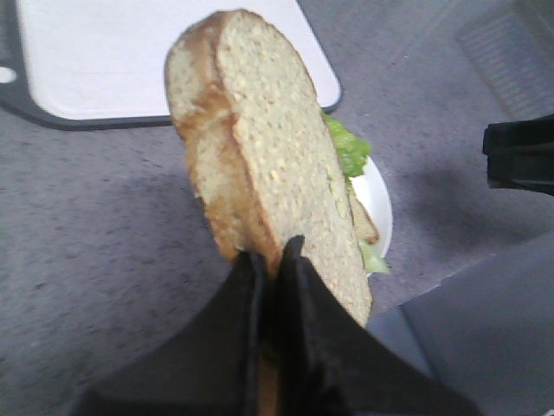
camera depth of the point at (294, 122): 0.152 metres
depth at the point at (539, 163): 0.286 metres
the point at (67, 301) camera distance: 0.260 metres
the point at (52, 250) compared to the point at (400, 135), nearer: the point at (52, 250)
line length the point at (294, 122) to the point at (539, 163): 0.215 metres
